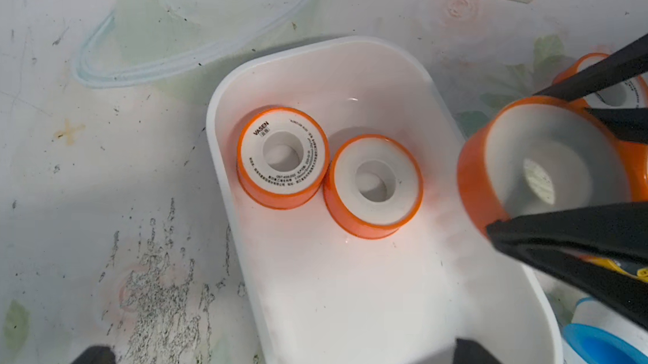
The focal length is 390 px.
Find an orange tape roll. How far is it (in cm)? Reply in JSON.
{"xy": [375, 182], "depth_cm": 30.3}
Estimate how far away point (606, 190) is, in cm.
15.3
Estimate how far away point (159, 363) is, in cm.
25.9
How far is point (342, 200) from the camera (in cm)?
28.3
